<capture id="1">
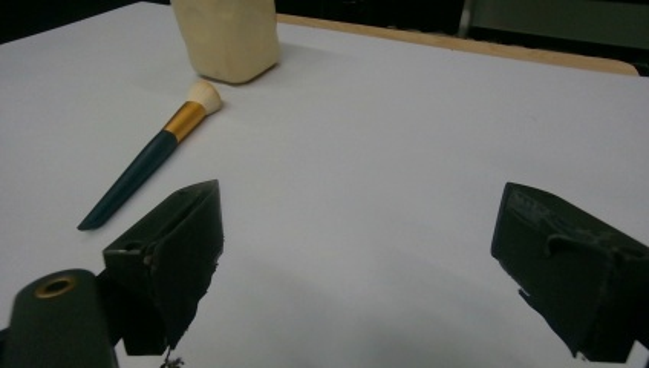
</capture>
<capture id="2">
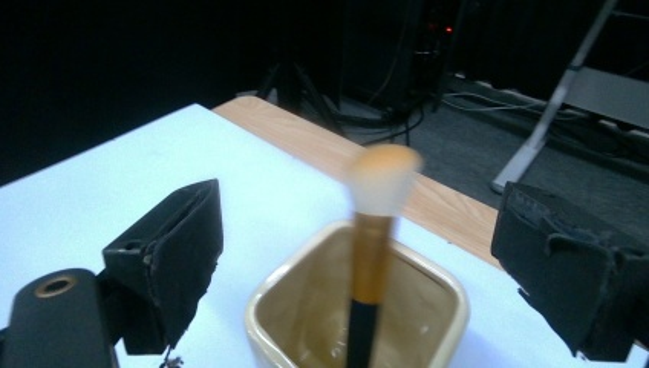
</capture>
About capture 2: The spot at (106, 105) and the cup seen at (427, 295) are 1079 mm apart.
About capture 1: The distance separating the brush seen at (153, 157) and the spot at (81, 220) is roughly 64 mm.
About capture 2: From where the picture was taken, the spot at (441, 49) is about 1551 mm away.
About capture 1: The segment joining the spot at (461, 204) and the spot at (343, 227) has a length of 81 mm.
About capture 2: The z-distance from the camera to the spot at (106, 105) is 958 mm.
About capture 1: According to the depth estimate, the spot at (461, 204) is 220 mm from the camera.
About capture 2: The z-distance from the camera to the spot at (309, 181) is 373 mm.
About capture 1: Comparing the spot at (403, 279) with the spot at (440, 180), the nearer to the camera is the spot at (403, 279).
